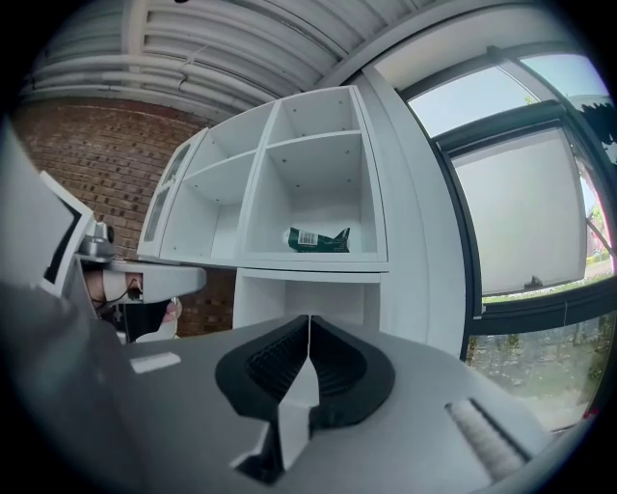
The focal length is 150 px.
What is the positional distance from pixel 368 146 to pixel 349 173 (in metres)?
0.158

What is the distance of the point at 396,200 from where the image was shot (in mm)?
421

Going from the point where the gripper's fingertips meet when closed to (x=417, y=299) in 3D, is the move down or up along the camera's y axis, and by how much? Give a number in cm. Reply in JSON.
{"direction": "down", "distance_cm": 9.4}

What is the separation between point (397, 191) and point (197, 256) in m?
0.824

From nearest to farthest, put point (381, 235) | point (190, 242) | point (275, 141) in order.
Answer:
point (381, 235), point (275, 141), point (190, 242)

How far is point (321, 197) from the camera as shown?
1.743ft

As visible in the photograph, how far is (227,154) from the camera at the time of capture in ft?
2.231

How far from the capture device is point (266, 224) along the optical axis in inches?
14.39

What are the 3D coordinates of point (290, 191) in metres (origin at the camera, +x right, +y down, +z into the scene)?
(-0.072, -0.200, 0.527)

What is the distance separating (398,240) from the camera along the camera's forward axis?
39.7 cm

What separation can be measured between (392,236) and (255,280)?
288 mm

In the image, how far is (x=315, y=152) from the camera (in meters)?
0.360

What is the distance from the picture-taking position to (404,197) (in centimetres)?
40.2

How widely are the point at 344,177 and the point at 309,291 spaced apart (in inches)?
15.41

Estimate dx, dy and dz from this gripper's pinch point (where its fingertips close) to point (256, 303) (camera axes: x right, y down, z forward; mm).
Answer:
(-114, 82, 202)

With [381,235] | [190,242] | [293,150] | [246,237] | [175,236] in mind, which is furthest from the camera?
[190,242]

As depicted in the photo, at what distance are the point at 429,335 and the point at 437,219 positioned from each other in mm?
308

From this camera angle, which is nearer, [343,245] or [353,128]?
[343,245]

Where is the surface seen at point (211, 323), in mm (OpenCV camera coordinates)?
(-635, 513, 767)

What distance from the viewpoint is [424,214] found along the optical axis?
34.5 cm

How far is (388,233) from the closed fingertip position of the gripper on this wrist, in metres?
0.193

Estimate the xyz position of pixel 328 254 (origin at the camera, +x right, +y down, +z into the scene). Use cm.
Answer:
(3.0, 1.6, 23.9)

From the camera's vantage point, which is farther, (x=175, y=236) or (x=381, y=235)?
(x=175, y=236)

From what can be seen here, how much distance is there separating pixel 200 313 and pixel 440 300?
3.747ft

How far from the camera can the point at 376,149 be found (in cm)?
26.6

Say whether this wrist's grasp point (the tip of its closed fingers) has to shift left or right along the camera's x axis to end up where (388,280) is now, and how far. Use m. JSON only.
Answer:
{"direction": "right", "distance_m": 0.129}
